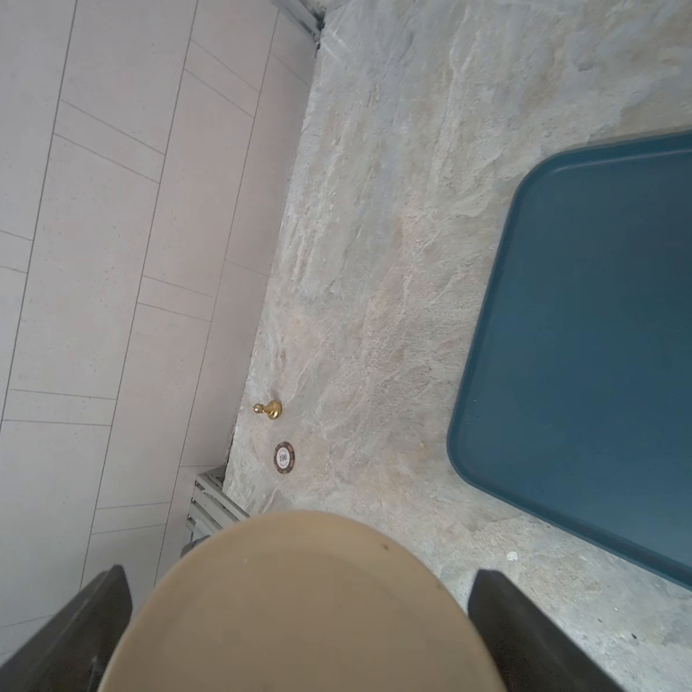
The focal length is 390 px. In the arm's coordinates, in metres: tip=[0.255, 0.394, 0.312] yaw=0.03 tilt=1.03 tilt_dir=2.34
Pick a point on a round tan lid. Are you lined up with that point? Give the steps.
Round tan lid: pixel (309, 582)
Where the gripper would land if lowered vertically: (299, 589)
Error right in the image ≈ 0.010 m
Error up in the image ≈ 0.004 m
Image right, in the arm's axes = (cos(yaw), sin(yaw)) = (cos(0.03), sin(0.03)) = (1.000, 0.030)
Image up, in the arm's axes = (-sin(yaw), cos(yaw)) = (-0.030, 1.000)
Move = error right × image right + error up × image up = 0.010 × (1.000, 0.030) + 0.004 × (-0.030, 1.000) = (0.010, 0.004) m
Target = tip + move = (0.255, 0.394) + (0.010, 0.004) = (0.265, 0.398) m
Distance to move = √(0.010² + 0.004²) = 0.011 m
Lined up (within 0.02 m)? 0.011 < 0.02, so yes
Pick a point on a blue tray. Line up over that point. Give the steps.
Blue tray: pixel (678, 282)
Where the gripper would land if lowered vertically: (299, 589)
Error right in the image ≈ 0.065 m
Error up in the image ≈ 0.141 m
Image right, in the arm's axes = (cos(yaw), sin(yaw)) = (cos(0.03), sin(0.03)) = (1.000, 0.030)
Image up, in the arm's axes = (-sin(yaw), cos(yaw)) = (-0.030, 1.000)
Move = error right × image right + error up × image up = 0.065 × (1.000, 0.030) + 0.141 × (-0.030, 1.000) = (0.061, 0.143) m
Target = tip + move = (0.255, 0.394) + (0.061, 0.143) = (0.316, 0.537) m
Distance to move = √(0.061² + 0.143²) = 0.155 m
Lined up before the move (within 0.02 m)? 0.155 ≥ 0.02, so no
